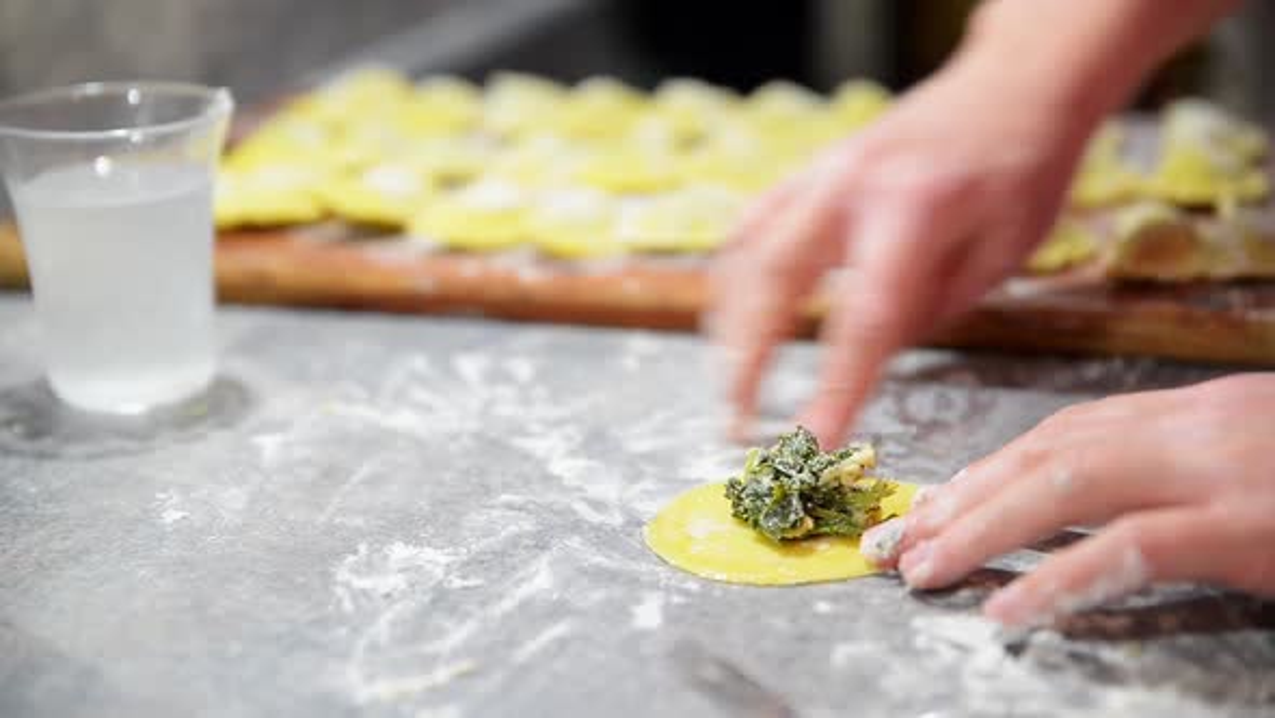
measured depth of the yellow pasta dough at x=750, y=550 ... 65 cm.
